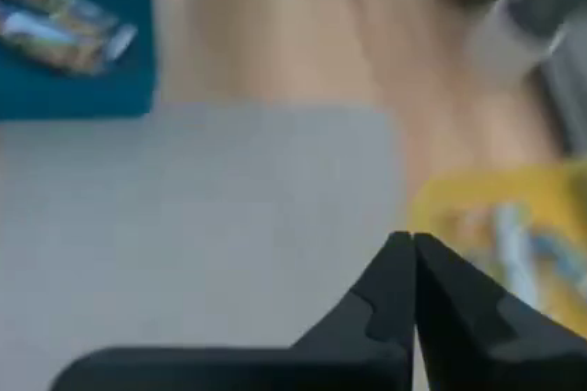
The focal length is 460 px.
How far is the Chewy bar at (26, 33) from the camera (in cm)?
37.7
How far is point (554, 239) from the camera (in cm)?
49.9
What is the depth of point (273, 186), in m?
0.419
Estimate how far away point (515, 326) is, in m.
0.064
